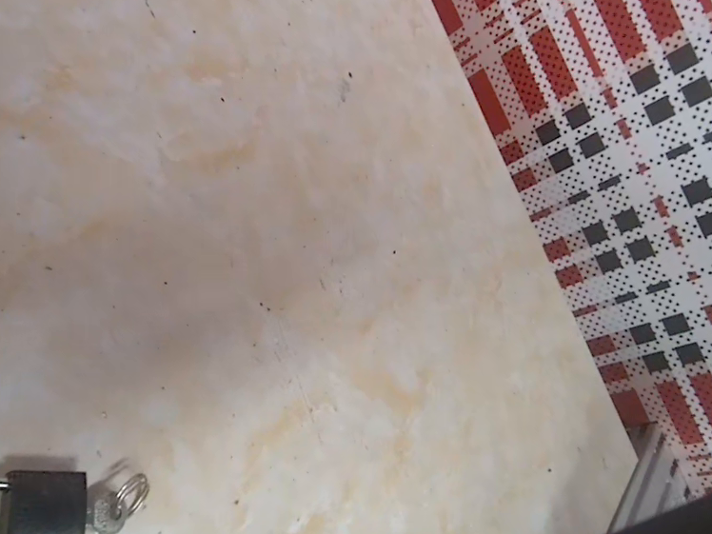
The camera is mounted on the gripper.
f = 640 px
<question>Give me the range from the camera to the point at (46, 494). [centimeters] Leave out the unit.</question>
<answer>23.7</answer>
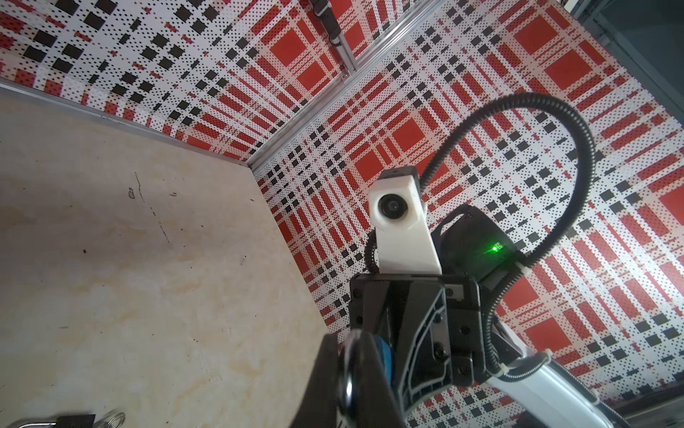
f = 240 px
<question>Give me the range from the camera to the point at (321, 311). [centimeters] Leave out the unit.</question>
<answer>77.6</answer>
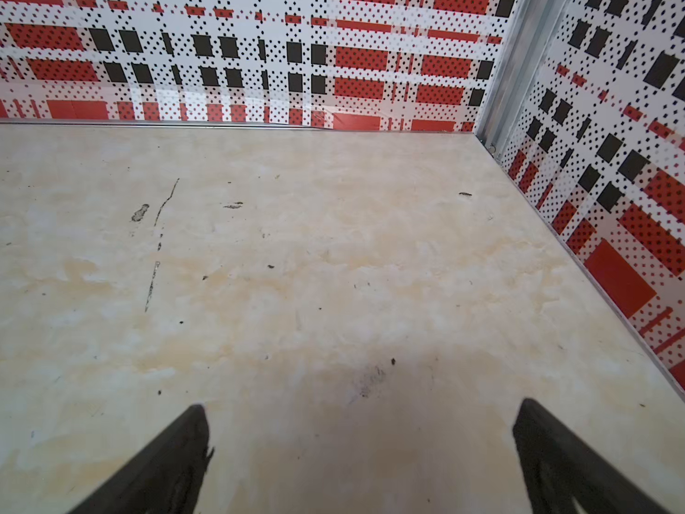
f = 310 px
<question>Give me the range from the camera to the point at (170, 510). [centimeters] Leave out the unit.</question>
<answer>8.6</answer>
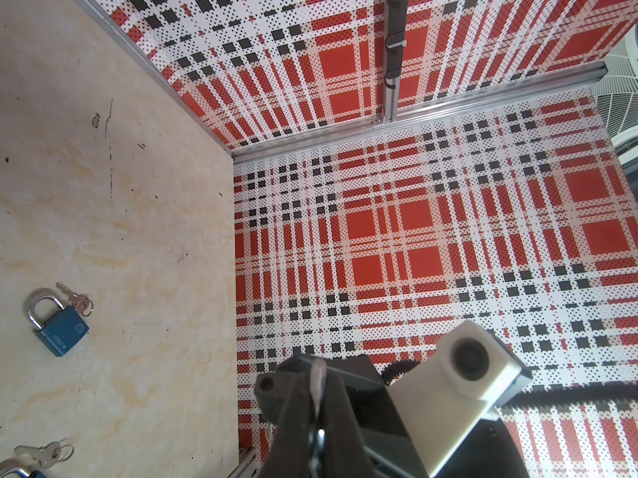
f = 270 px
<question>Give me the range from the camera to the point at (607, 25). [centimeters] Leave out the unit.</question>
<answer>54.4</answer>
